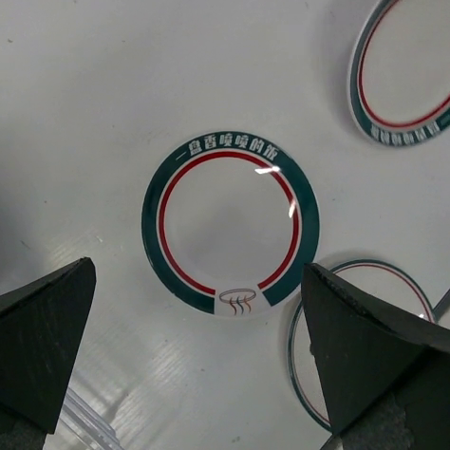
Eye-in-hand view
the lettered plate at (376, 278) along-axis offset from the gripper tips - 15.8 cm.
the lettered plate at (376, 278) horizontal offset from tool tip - Right: 20.5 cm.
